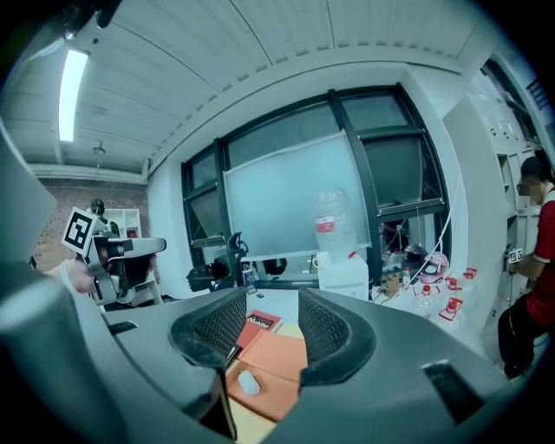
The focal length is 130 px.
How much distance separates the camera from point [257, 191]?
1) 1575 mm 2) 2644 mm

1) 1575 mm

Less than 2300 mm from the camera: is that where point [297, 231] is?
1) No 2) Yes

2) Yes

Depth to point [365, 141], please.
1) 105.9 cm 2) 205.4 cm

1) 105.9 cm

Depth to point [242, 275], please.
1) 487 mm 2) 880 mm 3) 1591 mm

3) 1591 mm

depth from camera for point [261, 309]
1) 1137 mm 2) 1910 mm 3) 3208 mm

1) 1137 mm

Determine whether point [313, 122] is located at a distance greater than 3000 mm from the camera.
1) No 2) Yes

1) No

